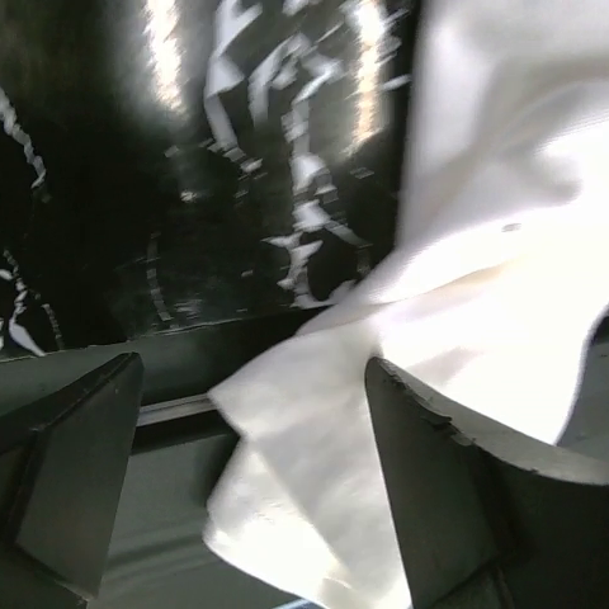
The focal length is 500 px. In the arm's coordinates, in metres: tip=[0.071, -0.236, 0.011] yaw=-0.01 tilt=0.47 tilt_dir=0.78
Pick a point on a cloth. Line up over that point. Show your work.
Cloth: pixel (532, 215)
Where the gripper would land: (251, 370)
Error right in the image ≈ 0.062 m
Error up in the image ≈ 0.052 m
Image right, in the arm's axes = (cos(yaw), sin(yaw)) = (cos(-0.01), sin(-0.01)) = (1.000, -0.010)
Image up, in the arm's axes = (-sin(yaw), cos(yaw)) = (0.010, 1.000)
Move = error right × image right + error up × image up = 0.062 × (1.000, -0.010) + 0.052 × (0.010, 1.000) = (0.063, 0.051) m
Goal = tip + move = (0.071, -0.236) + (0.063, 0.051) = (0.134, -0.185) m
Length of the move = √(0.063² + 0.051²) = 0.081 m
Lined up before the move (within 0.02 m)? 0.081 ≥ 0.02, so no
